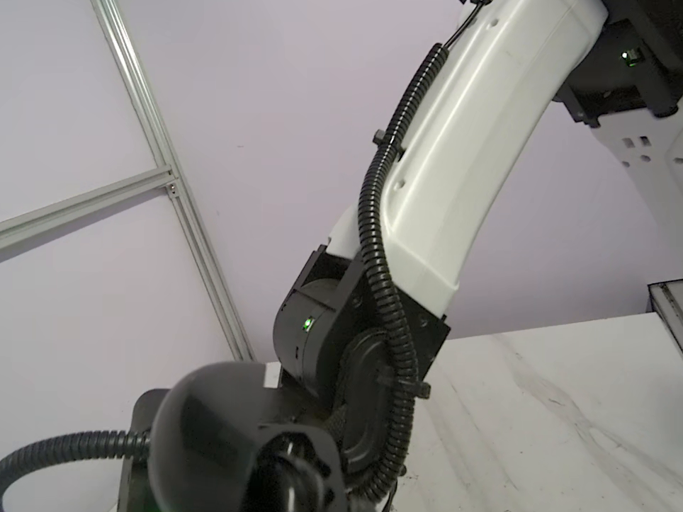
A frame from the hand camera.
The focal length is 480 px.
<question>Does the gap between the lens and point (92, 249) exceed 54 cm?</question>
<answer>Yes.</answer>
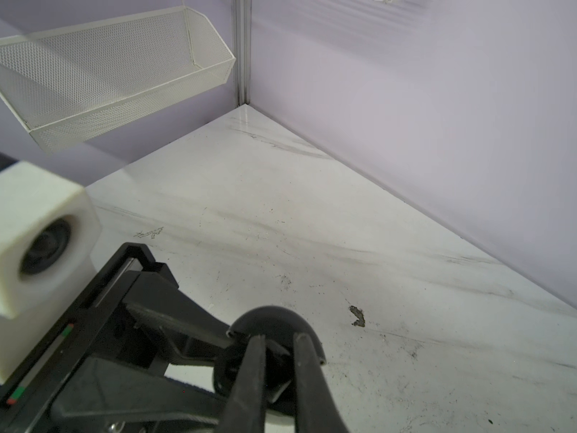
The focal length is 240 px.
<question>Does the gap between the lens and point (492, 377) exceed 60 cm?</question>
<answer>No.</answer>
